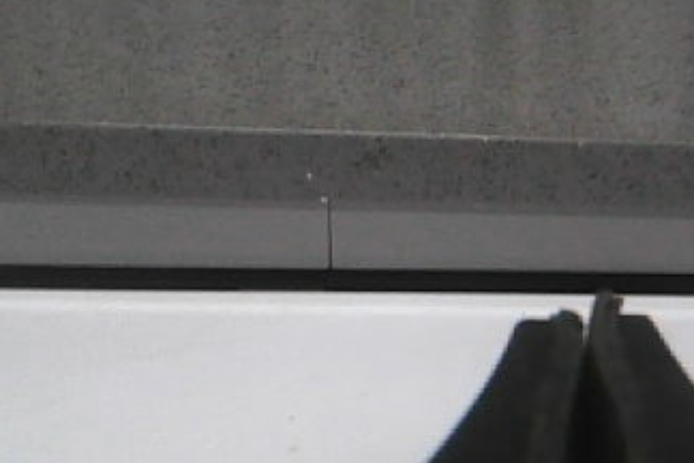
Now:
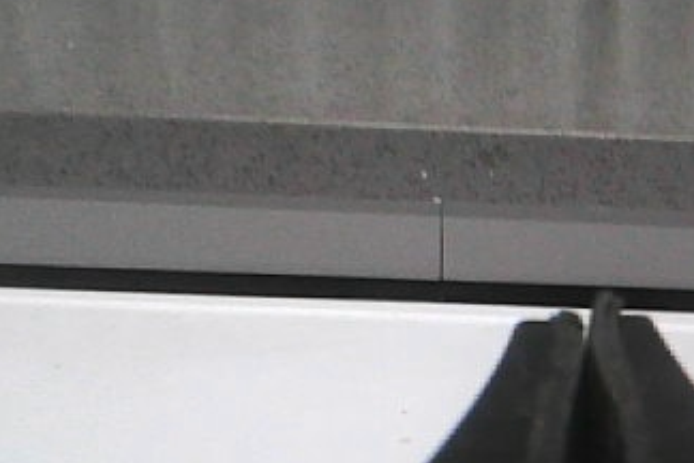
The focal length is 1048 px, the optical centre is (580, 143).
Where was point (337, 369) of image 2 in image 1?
[227, 372]
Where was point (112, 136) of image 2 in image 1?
out of view
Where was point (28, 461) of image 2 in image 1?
out of view
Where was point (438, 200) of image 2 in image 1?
[323, 199]
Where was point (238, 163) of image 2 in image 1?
[120, 168]
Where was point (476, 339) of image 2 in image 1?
[365, 333]
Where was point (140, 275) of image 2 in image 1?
[25, 272]
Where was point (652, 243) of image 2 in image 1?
[536, 232]
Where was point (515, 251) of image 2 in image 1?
[403, 242]
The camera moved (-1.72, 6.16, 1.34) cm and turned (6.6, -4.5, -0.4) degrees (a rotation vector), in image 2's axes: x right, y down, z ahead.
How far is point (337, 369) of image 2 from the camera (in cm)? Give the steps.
Same point in image 1: (227, 372)
Lens distortion: small
With the camera's turn undone = (227, 372) rotated by (-6.6, 4.5, 0.4) degrees = (305, 493)
Shift in y = 493 − 369 = 124 px
Pixels from centre = 493 − 143 = 350 px
Depth = (focal length × move down − pixels from centre × move ahead) ÷ shift = (1048 × 6.16 − 350 × 1.34) ÷ 124 = (6455.68 − 469) ÷ 124 = 5986.68 ÷ 124 = 48.3 cm
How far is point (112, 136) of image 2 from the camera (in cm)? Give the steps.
Same point in image 1: out of view, so can't triangulate
Depth ≈ 51.0 cm
